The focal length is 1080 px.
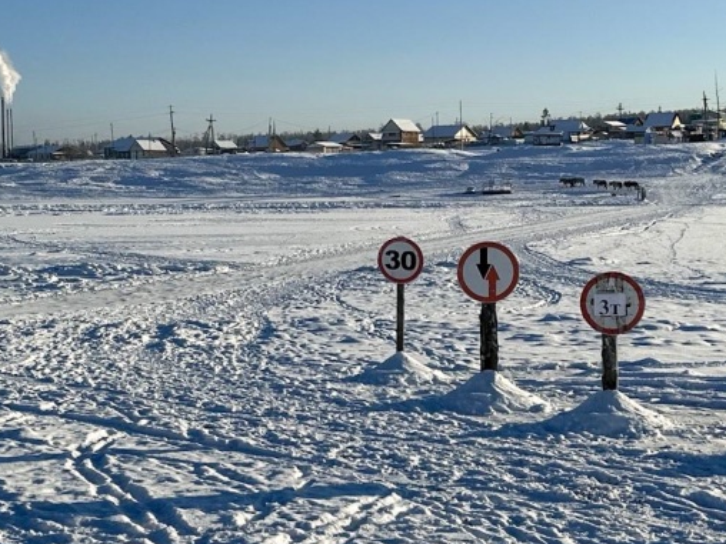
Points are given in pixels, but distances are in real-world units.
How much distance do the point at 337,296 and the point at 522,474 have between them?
420 inches

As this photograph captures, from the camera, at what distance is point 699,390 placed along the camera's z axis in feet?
32.2

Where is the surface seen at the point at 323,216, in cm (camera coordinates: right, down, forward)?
(-151, -213, 4121)

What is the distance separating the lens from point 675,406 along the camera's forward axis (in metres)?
9.19

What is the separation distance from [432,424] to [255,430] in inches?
54.2

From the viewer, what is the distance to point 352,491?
6.60 meters

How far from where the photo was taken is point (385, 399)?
369 inches

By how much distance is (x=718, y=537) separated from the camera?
18.7 ft

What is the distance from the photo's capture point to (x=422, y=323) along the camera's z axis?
14.4 m

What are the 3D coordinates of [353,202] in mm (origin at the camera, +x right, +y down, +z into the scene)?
(-453, -3372, 51947)

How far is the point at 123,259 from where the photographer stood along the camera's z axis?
77.2ft

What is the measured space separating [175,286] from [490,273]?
10.5m

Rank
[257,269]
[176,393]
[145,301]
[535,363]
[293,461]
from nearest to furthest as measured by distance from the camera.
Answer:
[293,461], [176,393], [535,363], [145,301], [257,269]

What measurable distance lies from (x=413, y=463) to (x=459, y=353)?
4.79 metres

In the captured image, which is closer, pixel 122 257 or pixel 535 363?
pixel 535 363

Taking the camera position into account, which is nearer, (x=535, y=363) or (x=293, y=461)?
(x=293, y=461)

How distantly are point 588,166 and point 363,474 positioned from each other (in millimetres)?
72322

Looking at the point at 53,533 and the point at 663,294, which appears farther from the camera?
the point at 663,294

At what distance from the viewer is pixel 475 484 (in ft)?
22.2

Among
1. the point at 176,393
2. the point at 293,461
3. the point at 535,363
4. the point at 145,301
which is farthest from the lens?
the point at 145,301

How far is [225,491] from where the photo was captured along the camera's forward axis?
6.63 metres

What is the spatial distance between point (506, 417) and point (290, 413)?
174 centimetres

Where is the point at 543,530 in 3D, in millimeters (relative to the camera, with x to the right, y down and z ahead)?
(971, 1391, 5843)
